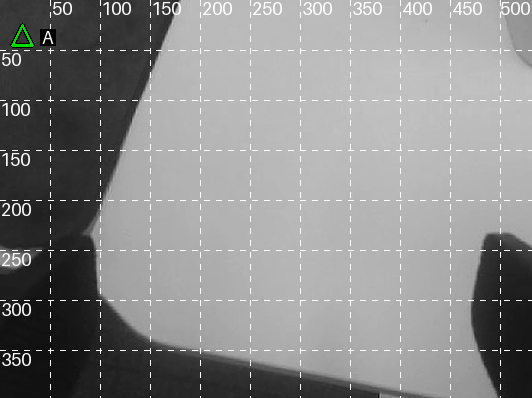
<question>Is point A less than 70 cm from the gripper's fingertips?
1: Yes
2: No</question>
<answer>1</answer>
